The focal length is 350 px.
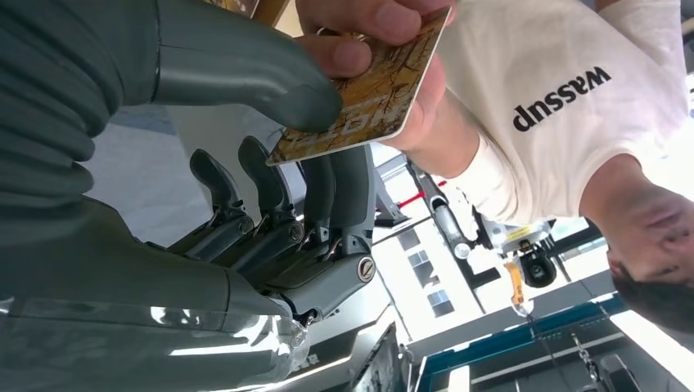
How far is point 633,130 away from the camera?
1.754 feet

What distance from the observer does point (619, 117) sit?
53.5cm

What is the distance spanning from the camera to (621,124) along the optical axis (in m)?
0.534
